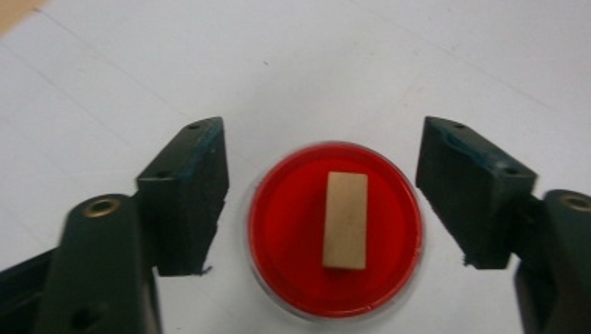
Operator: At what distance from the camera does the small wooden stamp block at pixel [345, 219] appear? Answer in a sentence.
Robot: I'd estimate 123 millimeters.
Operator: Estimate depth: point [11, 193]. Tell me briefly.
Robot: Looks like 172 millimeters.
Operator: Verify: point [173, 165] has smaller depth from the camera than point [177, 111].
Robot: yes
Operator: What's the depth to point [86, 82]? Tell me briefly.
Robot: 193 millimeters.
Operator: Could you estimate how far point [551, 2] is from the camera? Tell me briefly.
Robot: Estimated at 199 millimeters.
